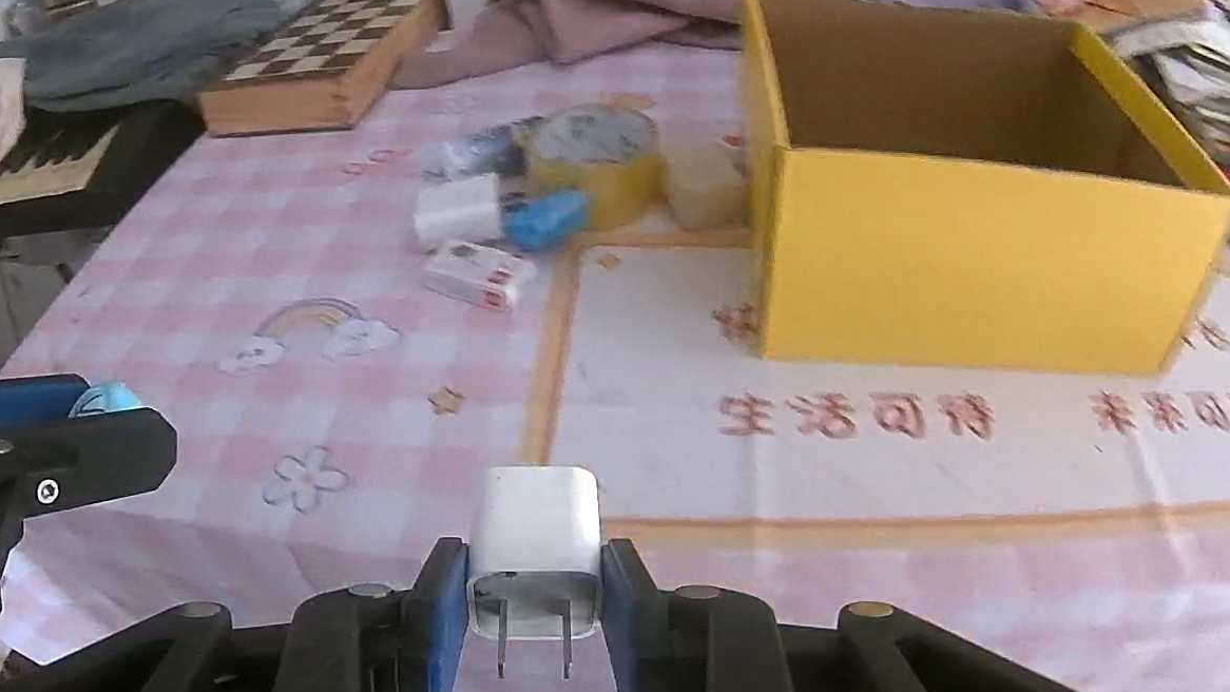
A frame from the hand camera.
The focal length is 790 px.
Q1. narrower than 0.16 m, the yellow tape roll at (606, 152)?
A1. yes

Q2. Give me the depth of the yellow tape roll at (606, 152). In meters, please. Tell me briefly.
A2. Close to 0.48 m.

